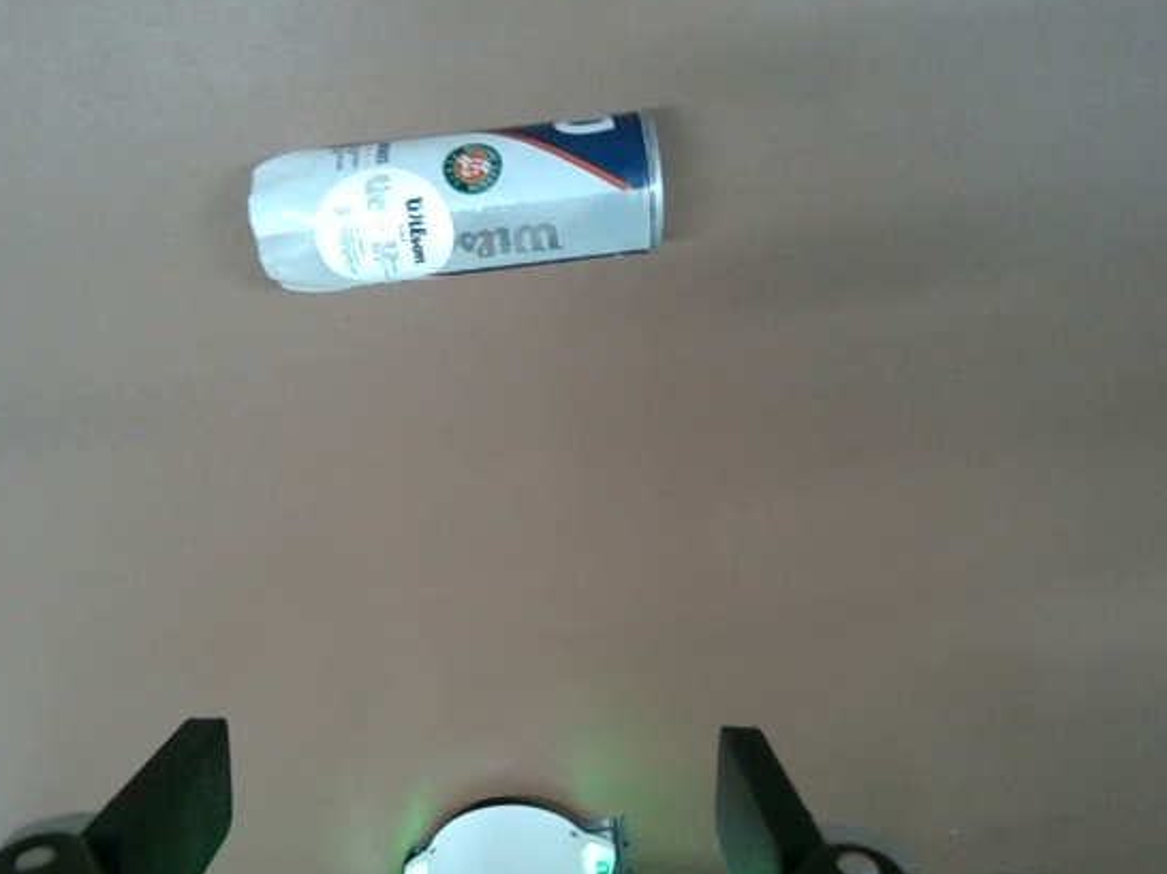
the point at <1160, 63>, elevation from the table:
0 millimeters
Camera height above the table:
503 millimeters
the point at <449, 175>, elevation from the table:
66 millimeters
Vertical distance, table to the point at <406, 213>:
72 millimeters
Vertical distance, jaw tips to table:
385 millimeters
